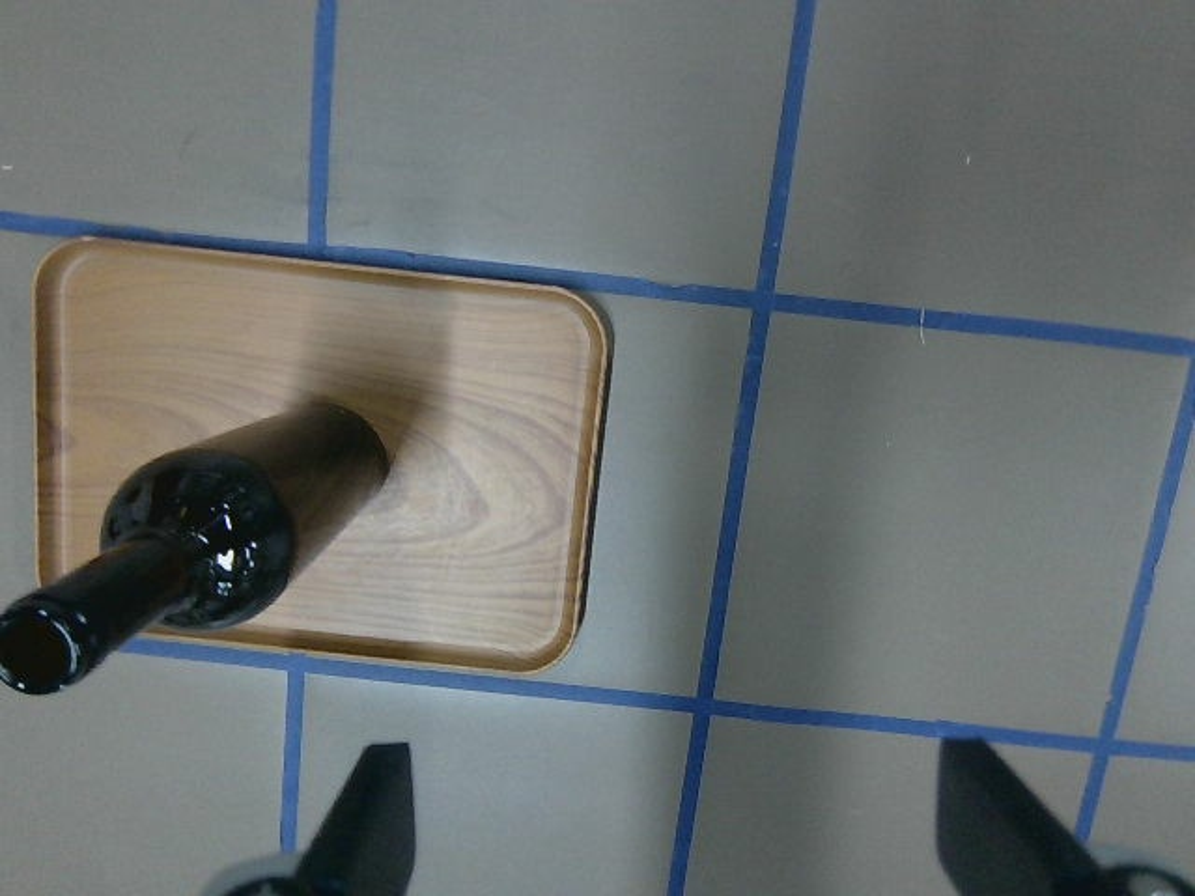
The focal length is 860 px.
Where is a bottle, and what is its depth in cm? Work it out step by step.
Position in the image: (210, 531)
Opposite edges: (154, 460), (217, 628)
Size in the image = √((217 − 154)² + (628 − 460)²) = 179 px
True size ≈ 6.9 cm
Depth = focal length × true size ÷ size in the image = 860 × 6.9 ÷ 179 = 33.2 cm
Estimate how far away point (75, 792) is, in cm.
53.1
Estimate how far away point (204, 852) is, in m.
0.538
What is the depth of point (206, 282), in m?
0.469
